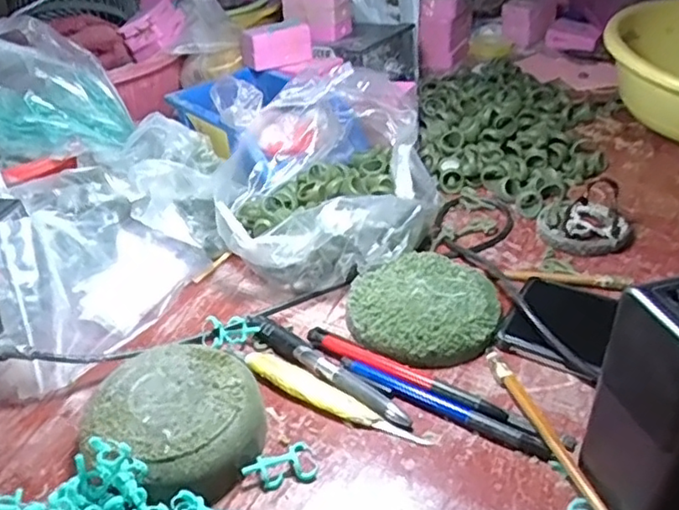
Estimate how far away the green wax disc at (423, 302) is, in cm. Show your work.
Opposite edges: (345, 309), (502, 309)
Actual size ≈ 11.2 cm
Size in the image = 502 - 345 = 157 px
Focal length ≈ 630 px
Depth = focal length · actual size / size in the image = 630 · 11.2 / 157 = 44.9 cm
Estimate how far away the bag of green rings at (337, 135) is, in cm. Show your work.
Opposite edges: (310, 70), (310, 291)
Actual size ≈ 18.6 cm
Size in the image = 291 - 70 = 221 px
Depth = focal length · actual size / size in the image = 630 · 18.6 / 221 = 53.0 cm
